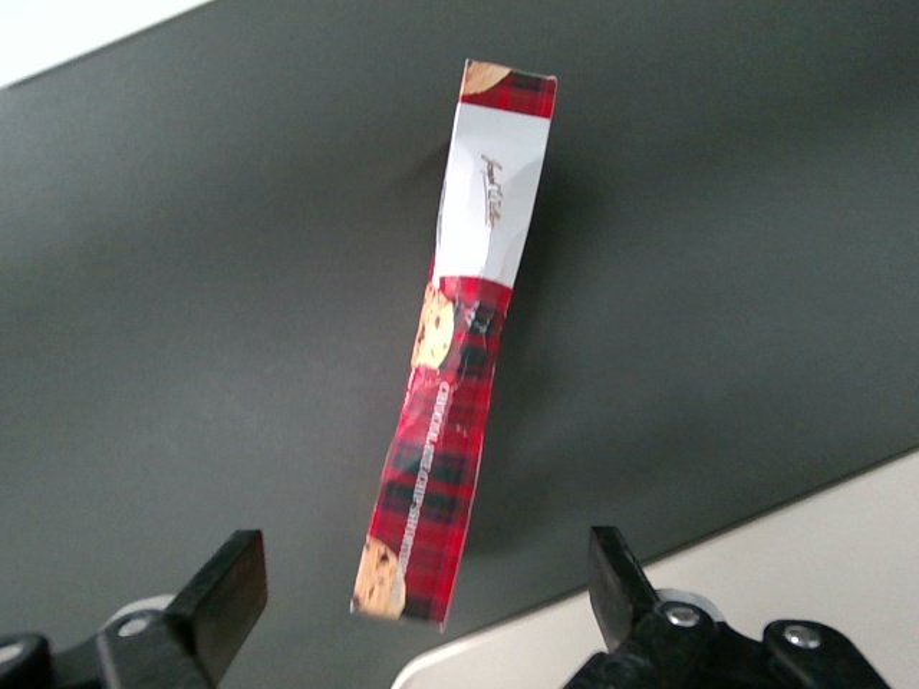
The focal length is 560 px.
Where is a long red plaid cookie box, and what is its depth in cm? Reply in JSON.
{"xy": [457, 373], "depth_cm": 22.2}
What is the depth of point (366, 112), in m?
0.314
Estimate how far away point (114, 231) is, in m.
0.312
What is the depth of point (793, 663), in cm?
8.8
